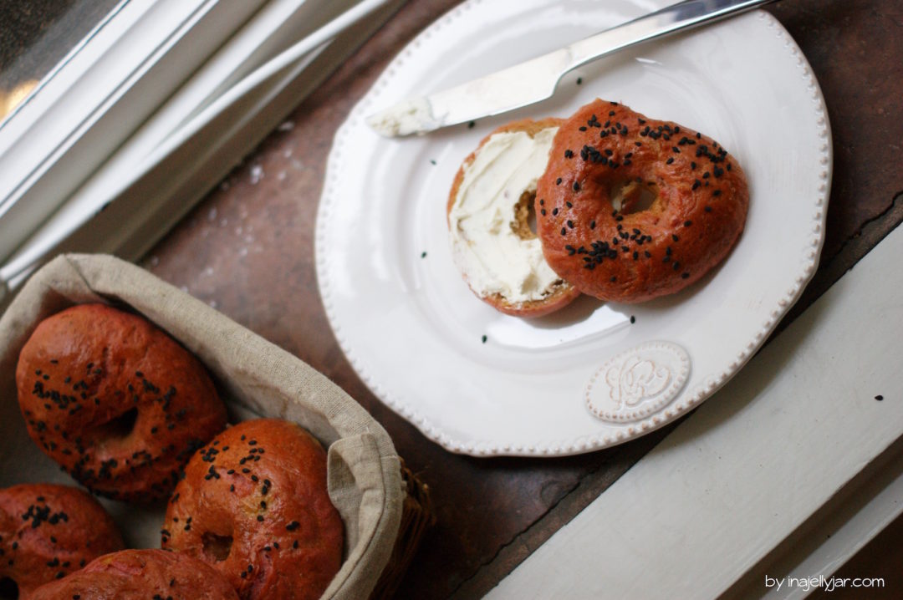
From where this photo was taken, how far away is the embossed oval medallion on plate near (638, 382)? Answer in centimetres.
50.7

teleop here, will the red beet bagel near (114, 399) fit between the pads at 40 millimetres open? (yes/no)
no

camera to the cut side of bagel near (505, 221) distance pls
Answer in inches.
21.7

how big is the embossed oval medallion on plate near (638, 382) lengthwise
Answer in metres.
0.048

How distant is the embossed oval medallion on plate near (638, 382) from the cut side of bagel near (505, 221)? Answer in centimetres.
10.1

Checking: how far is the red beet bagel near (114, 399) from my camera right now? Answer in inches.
21.4

